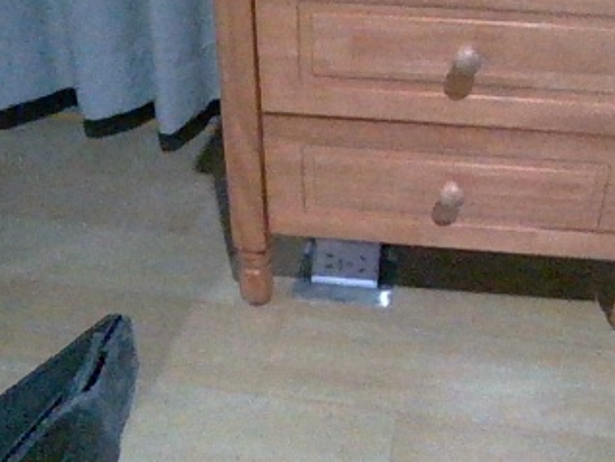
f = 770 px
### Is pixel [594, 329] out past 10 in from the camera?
Yes

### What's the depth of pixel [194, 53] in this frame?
1.032 m

